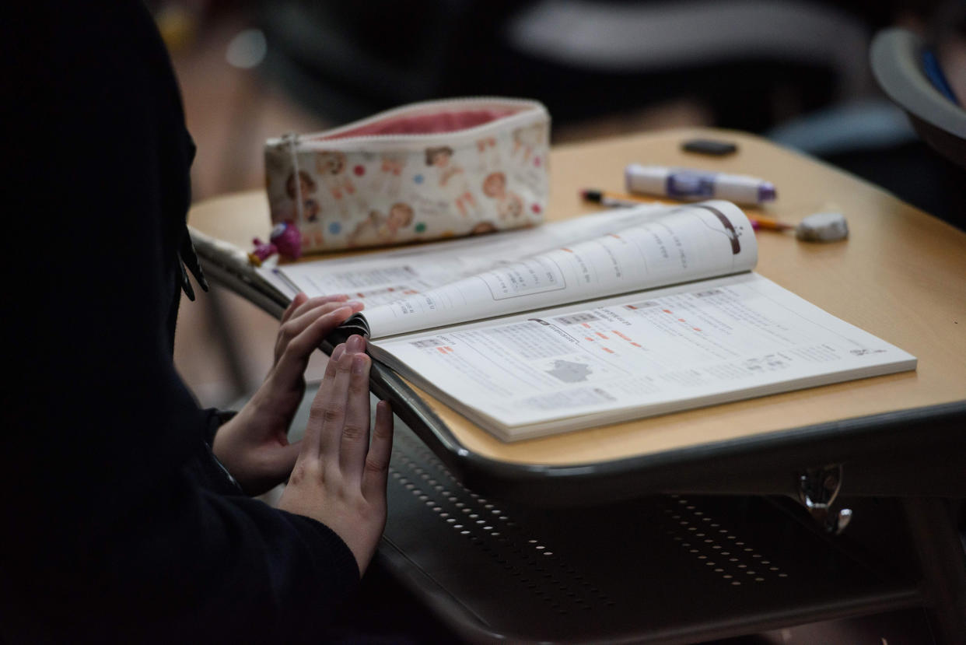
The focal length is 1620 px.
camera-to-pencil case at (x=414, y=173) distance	1.094 m
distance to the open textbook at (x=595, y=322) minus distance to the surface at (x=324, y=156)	-0.151 m
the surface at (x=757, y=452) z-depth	0.793 m
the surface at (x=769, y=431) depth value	0.799 m
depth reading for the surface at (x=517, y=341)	0.898 m
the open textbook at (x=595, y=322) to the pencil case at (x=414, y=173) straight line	0.229 m
